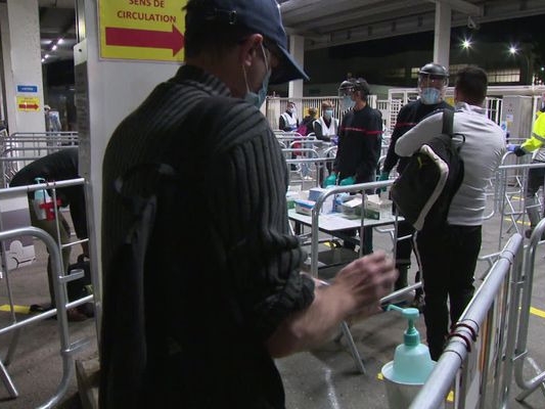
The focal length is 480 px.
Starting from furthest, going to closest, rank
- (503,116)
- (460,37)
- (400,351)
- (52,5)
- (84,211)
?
1. (460,37)
2. (52,5)
3. (503,116)
4. (84,211)
5. (400,351)

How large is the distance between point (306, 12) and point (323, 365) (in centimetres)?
1594

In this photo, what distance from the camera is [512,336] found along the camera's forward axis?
2280 millimetres

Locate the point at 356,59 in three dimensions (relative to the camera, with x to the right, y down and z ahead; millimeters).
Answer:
(5601, -9673, 32269)

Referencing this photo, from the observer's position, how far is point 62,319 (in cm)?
272

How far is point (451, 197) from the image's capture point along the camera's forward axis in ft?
9.12

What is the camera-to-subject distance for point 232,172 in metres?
0.84

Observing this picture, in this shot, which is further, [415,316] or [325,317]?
[415,316]

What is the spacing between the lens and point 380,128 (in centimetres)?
503

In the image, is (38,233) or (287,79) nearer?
(287,79)

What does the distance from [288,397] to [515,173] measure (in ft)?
26.0

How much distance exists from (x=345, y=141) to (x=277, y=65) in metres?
4.05

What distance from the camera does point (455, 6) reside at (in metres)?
14.6

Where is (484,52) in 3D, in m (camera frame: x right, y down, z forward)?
(13.08, -9.39, 29.95)

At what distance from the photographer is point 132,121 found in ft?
3.41

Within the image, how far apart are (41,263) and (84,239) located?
6.54 feet

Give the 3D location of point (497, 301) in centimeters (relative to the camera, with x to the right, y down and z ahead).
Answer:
(76, 33, 163)

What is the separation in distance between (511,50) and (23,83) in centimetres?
2526

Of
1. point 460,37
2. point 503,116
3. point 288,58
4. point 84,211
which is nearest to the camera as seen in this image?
point 288,58

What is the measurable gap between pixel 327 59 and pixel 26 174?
99.7 feet

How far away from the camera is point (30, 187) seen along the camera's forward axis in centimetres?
329

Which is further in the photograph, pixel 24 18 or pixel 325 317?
pixel 24 18

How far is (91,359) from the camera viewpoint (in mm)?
2880
